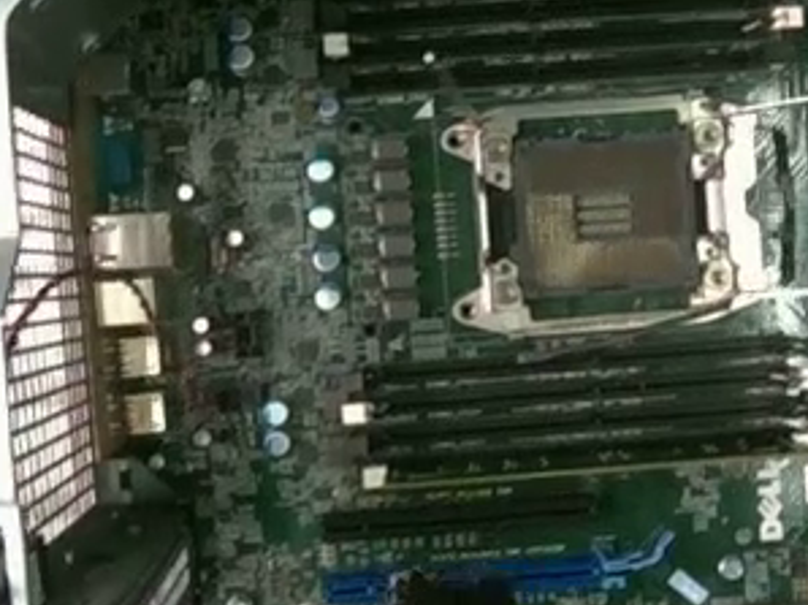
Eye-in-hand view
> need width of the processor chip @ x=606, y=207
56 mm.
